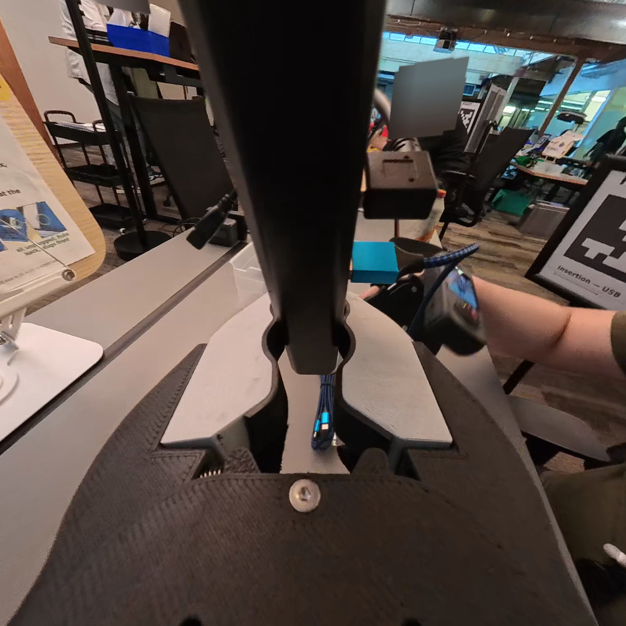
Of the two, the spot at pixel x=401, y=296 and the spot at pixel x=72, y=293, which one is farther back?
1. the spot at pixel x=72, y=293
2. the spot at pixel x=401, y=296
1
Okay, the spot at pixel x=13, y=66 versus the spot at pixel x=340, y=105: which one's closer to the camera?
1. the spot at pixel x=13, y=66
2. the spot at pixel x=340, y=105
2
Work out how far the spot at pixel x=562, y=148 is from the spot at pixel x=13, y=66.
1. 241.2 inches
2. 496.1 inches
1
